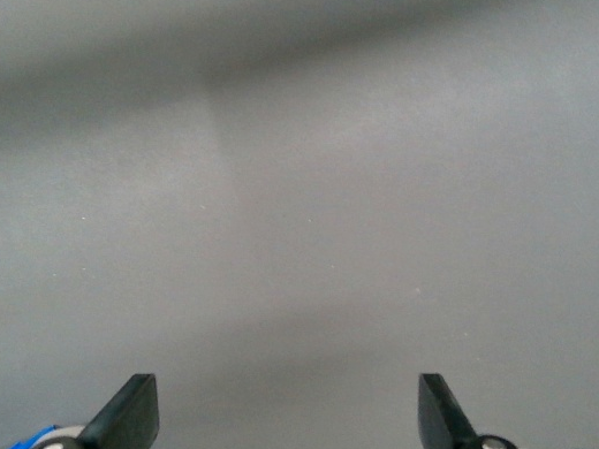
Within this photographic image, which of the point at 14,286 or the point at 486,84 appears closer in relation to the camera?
the point at 486,84

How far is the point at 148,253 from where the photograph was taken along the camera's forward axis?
60.3 cm

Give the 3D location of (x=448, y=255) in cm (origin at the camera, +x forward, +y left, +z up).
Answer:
(56.1, -19.0, -3.9)

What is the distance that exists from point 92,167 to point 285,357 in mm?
362

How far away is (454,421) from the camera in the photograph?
115 mm

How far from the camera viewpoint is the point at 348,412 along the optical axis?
59.3 cm

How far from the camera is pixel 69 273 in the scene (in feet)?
2.025

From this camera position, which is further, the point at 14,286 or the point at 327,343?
the point at 14,286

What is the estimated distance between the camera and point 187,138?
0.584 m

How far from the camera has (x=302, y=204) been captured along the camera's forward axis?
575 mm

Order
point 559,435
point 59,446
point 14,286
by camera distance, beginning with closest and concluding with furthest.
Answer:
point 59,446 < point 559,435 < point 14,286

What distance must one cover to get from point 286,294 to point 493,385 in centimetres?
29.6

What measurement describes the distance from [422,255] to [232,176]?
0.867 ft

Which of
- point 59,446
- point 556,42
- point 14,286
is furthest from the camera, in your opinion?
point 14,286

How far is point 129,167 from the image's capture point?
59.5 cm

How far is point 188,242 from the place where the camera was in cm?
59.6

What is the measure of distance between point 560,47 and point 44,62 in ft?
2.144

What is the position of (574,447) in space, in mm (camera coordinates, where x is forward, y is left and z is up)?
(565, -360, -292)

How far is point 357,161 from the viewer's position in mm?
564

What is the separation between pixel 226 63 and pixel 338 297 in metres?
0.332

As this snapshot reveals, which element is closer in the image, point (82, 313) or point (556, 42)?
point (556, 42)

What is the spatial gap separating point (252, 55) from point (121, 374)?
1.534 feet

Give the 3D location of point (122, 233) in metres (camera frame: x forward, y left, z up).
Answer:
(0.604, 0.238, -0.012)
